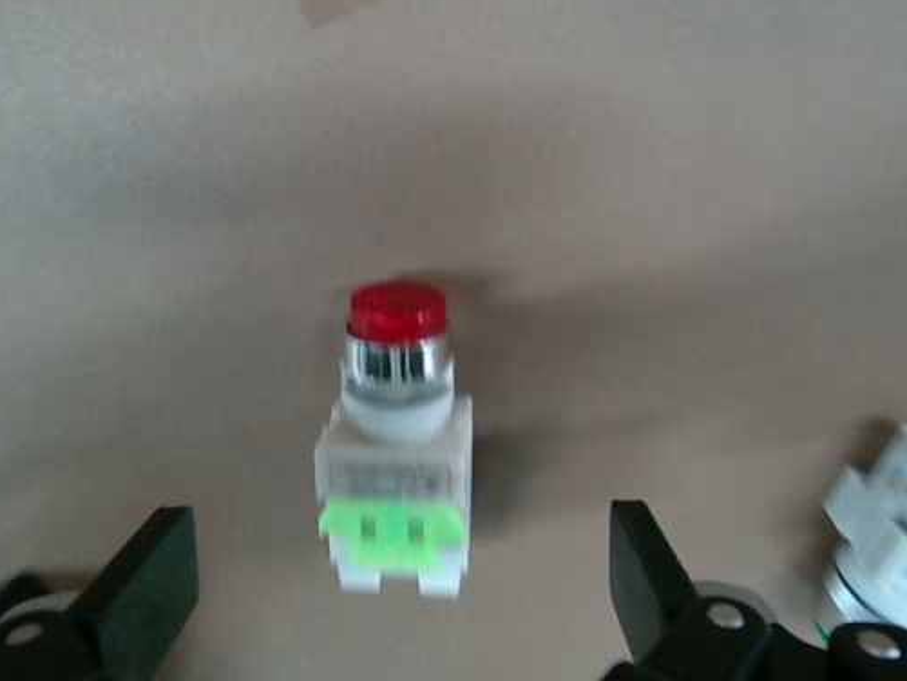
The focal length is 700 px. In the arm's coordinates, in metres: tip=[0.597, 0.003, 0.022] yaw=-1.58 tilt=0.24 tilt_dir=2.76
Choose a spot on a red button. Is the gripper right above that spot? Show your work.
Red button: pixel (395, 460)
Where the gripper would land: (411, 500)
Gap right in the image ≈ -0.003 m
Gap up in the image ≈ 0.010 m
Image right, in the arm's axes = (cos(yaw), sin(yaw)) = (cos(-1.58), sin(-1.58)) = (-0.009, -1.000)
Image up, in the arm's axes = (-sin(yaw), cos(yaw)) = (1.000, -0.009)
Move = gap right × image right + gap up × image up = -0.003 × (-0.009, -1.000) + 0.010 × (1.000, -0.009) = (0.010, 0.003) m
New position = tip + move = (0.597, 0.003) + (0.010, 0.003) = (0.607, 0.006) m
Length of the move = √(0.010² + 0.003²) = 0.010 m
Lined up (within 0.02 m)? 0.010 < 0.02, so yes
